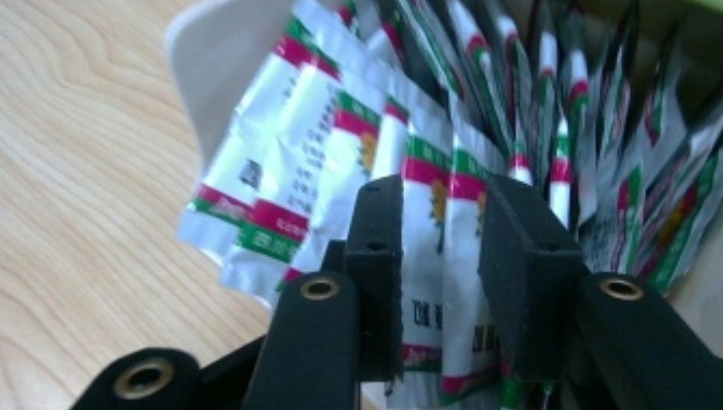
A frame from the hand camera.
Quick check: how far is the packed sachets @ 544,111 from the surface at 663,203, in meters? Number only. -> 0.041
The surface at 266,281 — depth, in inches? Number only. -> 4.9
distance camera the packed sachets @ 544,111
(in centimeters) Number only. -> 12.5
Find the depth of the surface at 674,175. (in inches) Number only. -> 4.7
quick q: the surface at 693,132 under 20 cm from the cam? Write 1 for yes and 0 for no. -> 1
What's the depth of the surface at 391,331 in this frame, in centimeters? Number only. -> 7.8
